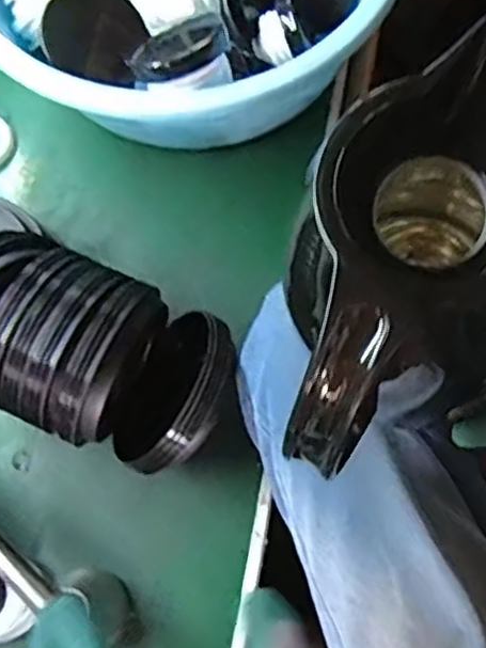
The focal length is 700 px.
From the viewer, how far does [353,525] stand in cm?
42.8

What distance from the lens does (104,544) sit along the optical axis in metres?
0.555

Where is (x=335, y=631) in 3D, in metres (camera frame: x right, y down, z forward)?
(0.061, 0.200, 0.451)

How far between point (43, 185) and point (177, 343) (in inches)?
8.31

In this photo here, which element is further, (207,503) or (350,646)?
(207,503)

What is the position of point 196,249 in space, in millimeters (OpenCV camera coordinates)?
(-41, -68, 637)

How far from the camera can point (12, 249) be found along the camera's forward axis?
0.510 m

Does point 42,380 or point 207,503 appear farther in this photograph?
point 207,503

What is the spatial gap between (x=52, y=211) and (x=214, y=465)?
264 millimetres

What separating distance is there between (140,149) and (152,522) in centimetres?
32.6

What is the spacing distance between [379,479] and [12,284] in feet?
0.940

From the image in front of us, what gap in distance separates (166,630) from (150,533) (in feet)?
0.236

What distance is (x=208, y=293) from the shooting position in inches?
24.76

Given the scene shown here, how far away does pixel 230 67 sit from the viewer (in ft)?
1.849

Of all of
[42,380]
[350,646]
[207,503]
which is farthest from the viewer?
[207,503]

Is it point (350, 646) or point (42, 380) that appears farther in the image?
point (42, 380)

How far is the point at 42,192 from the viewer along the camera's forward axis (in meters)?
0.638

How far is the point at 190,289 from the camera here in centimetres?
62.5

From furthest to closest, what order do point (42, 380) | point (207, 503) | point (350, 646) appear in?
point (207, 503), point (42, 380), point (350, 646)

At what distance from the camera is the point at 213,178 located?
0.652 metres

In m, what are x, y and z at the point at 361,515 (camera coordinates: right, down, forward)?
(0.074, 0.118, 0.425)

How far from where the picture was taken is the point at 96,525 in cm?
56.0

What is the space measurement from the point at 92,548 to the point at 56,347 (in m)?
0.170
